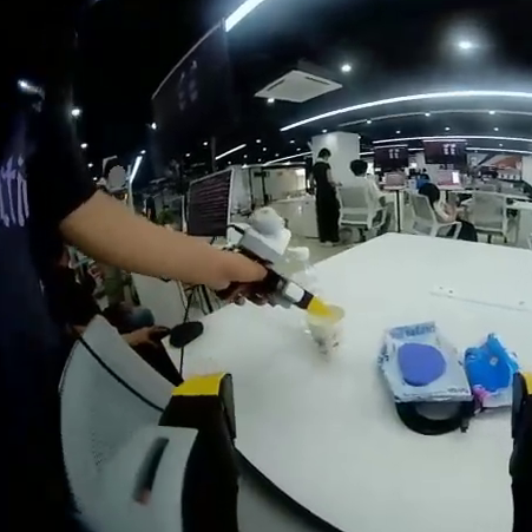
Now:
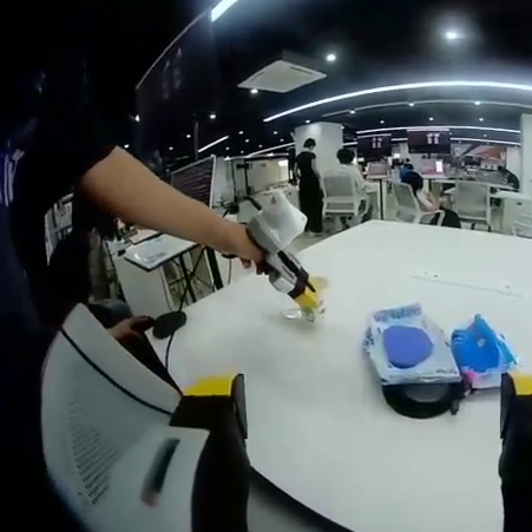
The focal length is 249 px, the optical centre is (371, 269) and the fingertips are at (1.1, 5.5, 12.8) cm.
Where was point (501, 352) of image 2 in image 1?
[513, 371]
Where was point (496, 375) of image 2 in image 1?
[506, 394]
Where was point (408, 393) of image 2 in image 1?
[420, 410]
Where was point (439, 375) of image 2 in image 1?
[451, 393]
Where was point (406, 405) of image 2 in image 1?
[418, 422]
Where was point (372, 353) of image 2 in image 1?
[386, 370]
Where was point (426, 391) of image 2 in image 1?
[438, 409]
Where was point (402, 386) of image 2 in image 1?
[415, 403]
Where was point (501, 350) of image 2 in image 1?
[513, 369]
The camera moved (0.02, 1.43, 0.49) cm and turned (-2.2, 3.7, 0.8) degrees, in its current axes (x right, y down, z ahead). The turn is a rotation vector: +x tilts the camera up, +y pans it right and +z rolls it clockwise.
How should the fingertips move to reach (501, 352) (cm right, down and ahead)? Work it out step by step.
Same point in image 1: (513, 371)
Lens distortion: too large to triangulate
Depth by eye ~ 31.1 cm
Right of the camera ~ 18.8 cm
Down from the camera ~ 12.0 cm
Offset = (right, down, depth) - fingertips = (18.8, 12.0, 31.1) - (1.1, 5.5, 12.8) = (17.7, 6.5, 18.3) cm
Is that point where the fingertips would close? no
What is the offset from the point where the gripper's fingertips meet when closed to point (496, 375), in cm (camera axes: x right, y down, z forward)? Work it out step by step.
Same point in image 1: (506, 394)
Lens distortion: too large to triangulate
Depth by eye ~ 28.3 cm
Right of the camera ~ 16.7 cm
Down from the camera ~ 14.3 cm
Offset = (right, down, depth) - fingertips = (16.7, 14.3, 28.3) - (1.1, 5.5, 12.8) = (15.6, 8.8, 15.5) cm
Is that point where the fingertips would close? no
